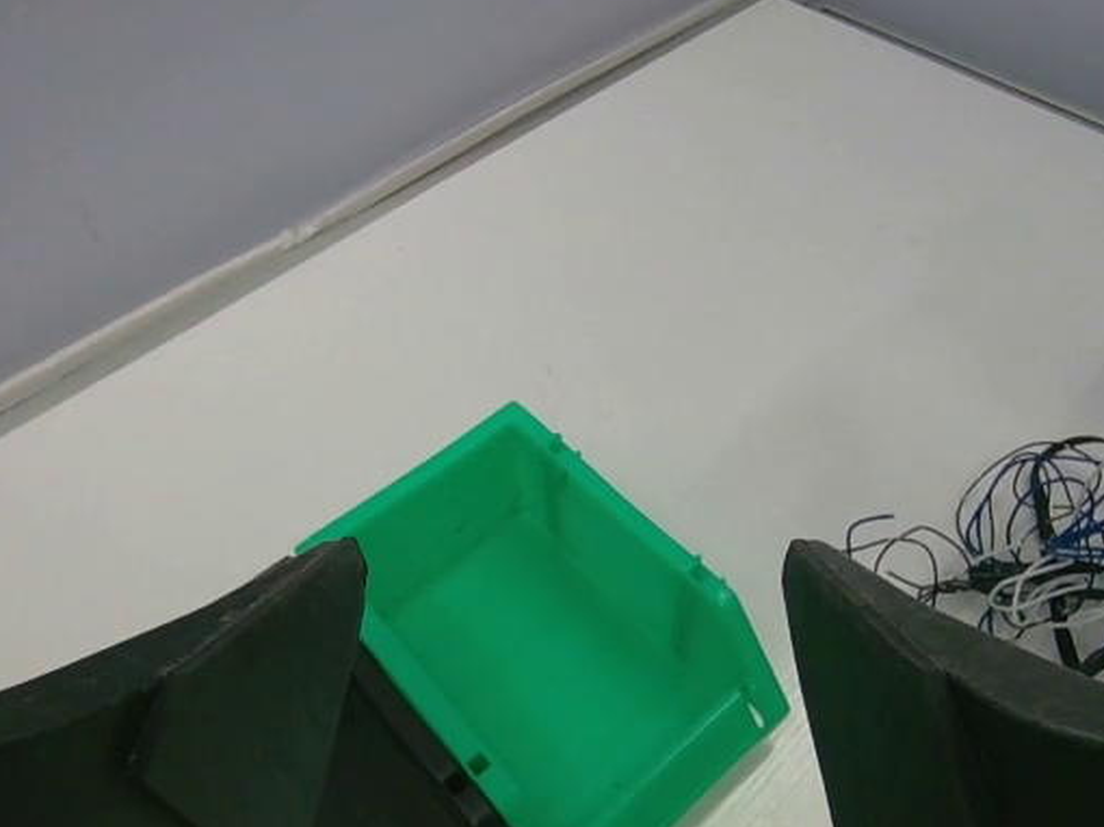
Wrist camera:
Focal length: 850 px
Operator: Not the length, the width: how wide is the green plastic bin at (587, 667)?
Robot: 11.9 cm
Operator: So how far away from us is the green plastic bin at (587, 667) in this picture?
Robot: 39.8 cm from the camera.
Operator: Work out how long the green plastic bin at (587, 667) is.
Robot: 18.1 cm.
